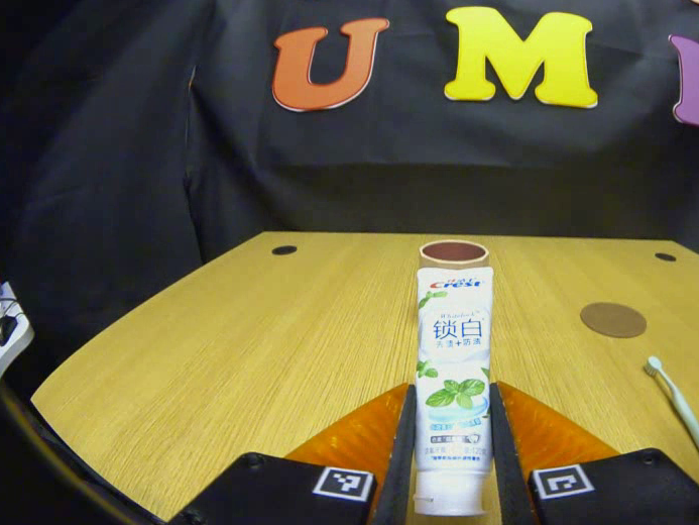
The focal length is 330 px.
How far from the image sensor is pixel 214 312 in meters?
0.414

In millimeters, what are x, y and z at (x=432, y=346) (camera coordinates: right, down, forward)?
(31, 38, 121)

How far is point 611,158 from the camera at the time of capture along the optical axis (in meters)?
0.495

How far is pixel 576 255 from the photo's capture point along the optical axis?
1.630 feet

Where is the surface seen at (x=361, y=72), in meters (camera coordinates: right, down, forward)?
(-0.009, -0.483, 0.620)

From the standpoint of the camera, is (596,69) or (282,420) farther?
(596,69)

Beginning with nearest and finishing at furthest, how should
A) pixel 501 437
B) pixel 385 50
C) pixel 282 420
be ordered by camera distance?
pixel 501 437 → pixel 282 420 → pixel 385 50

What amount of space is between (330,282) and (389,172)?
334 mm

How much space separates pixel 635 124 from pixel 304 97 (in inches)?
30.55

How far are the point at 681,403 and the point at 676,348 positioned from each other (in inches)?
4.55

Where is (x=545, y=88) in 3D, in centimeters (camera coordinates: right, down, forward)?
(37.8, -42.9, 49.5)

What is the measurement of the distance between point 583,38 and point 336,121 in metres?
0.615

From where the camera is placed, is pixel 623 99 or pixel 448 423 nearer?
pixel 448 423

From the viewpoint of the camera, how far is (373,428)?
0.345 feet

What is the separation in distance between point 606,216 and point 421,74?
565 millimetres

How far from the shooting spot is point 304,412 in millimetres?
237

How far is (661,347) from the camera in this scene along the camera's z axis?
21.0 centimetres

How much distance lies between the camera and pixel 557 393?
206 mm

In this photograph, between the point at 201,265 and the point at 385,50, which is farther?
the point at 201,265

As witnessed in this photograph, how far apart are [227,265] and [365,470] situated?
57.1 centimetres

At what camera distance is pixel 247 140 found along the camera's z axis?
743 mm

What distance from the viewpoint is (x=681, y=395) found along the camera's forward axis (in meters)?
0.134

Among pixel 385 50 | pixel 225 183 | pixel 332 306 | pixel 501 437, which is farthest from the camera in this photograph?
pixel 225 183
